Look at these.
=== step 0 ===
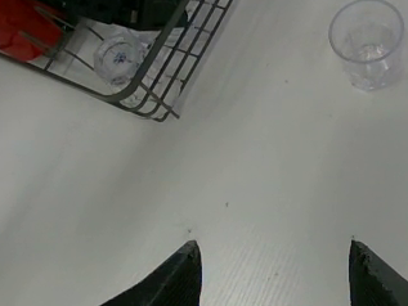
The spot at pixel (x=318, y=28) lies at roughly 51 cm from the camera.
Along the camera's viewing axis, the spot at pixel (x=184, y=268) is 12 cm out.
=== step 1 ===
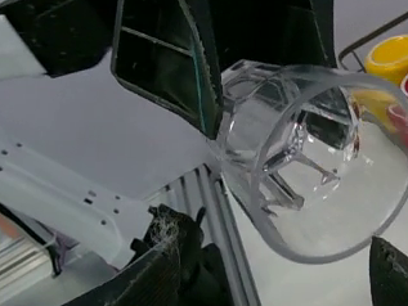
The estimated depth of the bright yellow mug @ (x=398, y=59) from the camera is 60 cm.
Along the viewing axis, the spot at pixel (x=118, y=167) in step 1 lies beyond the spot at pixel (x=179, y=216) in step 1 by 31 cm.
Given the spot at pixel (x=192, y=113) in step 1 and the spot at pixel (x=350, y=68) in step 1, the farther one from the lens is the spot at pixel (x=350, y=68) in step 1.
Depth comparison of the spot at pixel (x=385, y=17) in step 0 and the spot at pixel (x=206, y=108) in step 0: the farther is the spot at pixel (x=206, y=108) in step 0.
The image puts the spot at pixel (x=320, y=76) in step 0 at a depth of 49 cm.
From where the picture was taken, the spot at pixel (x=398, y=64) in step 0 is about 45 cm away.
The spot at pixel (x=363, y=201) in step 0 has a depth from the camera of 43 cm.
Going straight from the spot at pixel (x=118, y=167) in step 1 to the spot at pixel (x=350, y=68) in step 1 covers 42 cm.
